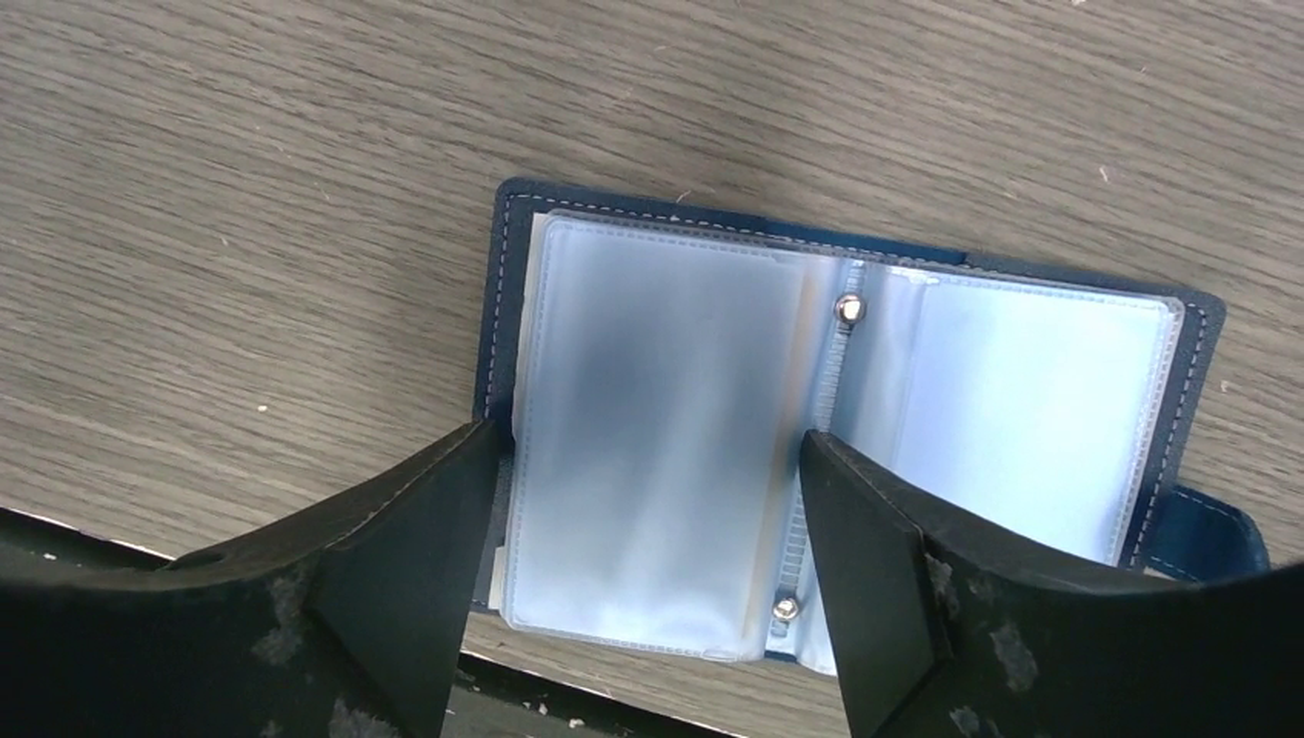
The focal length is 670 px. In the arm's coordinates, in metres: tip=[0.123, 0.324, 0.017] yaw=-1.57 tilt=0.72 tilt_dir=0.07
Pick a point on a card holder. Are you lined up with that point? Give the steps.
Card holder: pixel (677, 385)
Where the gripper would land if it went straight down: (642, 446)
Offset right in the picture: about 0.008 m
Offset up in the picture: about 0.016 m
Picture right, in the arm's axes = (cos(yaw), sin(yaw)) = (cos(-1.57), sin(-1.57)) = (0.001, -1.000)
Picture up, in the arm's axes = (-sin(yaw), cos(yaw)) = (1.000, 0.001)
Move = offset right * picture right + offset up * picture up = 0.008 * (0.001, -1.000) + 0.016 * (1.000, 0.001) = (0.016, -0.008) m
Target = tip + move = (0.123, 0.324) + (0.016, -0.008) = (0.139, 0.316) m
Length of the move = sqrt(0.016^2 + (-0.008)^2) = 0.018 m
Lined up (within 0.02 m)? 0.018 < 0.02, so yes
